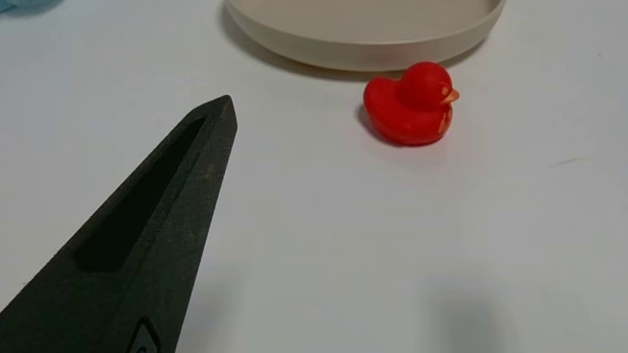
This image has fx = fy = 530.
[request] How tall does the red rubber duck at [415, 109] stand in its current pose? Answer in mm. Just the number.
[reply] 42
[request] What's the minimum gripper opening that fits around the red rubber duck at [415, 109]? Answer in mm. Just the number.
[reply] 49
